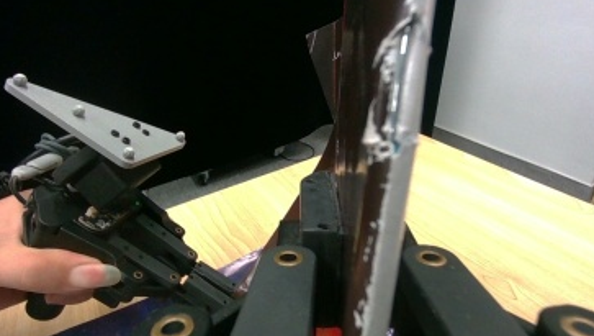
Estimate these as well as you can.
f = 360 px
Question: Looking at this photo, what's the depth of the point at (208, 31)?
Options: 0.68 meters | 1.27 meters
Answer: 1.27 meters

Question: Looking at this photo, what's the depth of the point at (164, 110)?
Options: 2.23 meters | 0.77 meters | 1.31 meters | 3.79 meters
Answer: 1.31 meters

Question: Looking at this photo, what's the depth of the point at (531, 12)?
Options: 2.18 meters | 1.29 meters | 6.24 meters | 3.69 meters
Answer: 1.29 meters

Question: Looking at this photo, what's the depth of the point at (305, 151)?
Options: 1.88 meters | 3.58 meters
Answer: 1.88 meters

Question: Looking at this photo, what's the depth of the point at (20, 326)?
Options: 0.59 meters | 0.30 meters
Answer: 0.30 meters

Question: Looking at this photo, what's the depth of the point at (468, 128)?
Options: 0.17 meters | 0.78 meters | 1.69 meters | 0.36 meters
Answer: 1.69 meters

